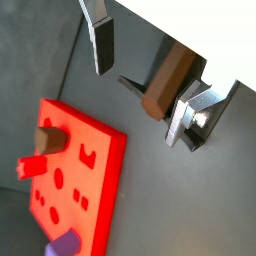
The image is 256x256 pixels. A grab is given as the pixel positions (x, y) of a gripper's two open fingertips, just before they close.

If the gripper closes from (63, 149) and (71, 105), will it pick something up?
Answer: No

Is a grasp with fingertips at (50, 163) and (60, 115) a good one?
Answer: Yes

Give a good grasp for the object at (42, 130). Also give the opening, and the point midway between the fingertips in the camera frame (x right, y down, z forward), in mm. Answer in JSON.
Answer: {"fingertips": [[54, 119], [55, 160]], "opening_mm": 62, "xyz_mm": [-141, 16, 313]}

